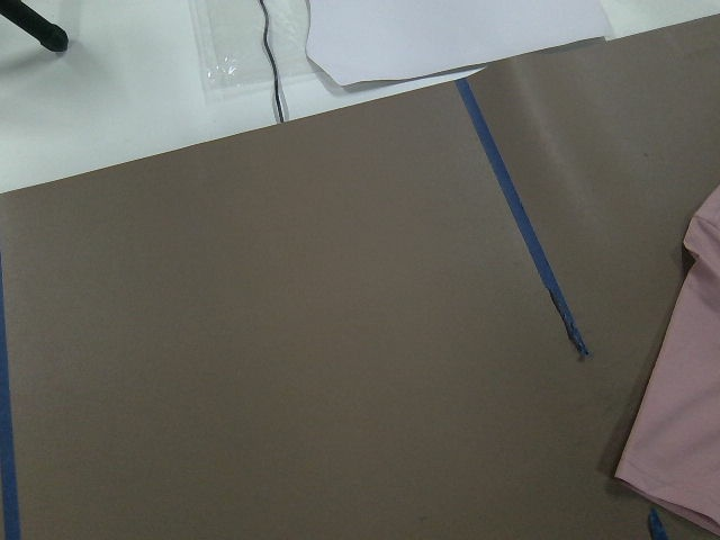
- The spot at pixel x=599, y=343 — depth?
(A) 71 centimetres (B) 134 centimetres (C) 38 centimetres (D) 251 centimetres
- C
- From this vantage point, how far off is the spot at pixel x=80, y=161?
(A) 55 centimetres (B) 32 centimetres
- A
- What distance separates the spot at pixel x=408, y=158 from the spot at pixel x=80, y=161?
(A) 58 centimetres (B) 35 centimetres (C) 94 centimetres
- B
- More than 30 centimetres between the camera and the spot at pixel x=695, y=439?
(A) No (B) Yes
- B
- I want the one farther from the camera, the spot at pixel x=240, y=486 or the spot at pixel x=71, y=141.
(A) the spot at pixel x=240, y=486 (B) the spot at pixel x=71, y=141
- B
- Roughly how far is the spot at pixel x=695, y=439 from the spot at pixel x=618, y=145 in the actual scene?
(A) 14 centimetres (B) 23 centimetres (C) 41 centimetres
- B
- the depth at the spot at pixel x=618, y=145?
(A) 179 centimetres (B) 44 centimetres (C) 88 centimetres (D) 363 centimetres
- B
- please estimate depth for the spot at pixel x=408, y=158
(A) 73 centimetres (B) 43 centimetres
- B
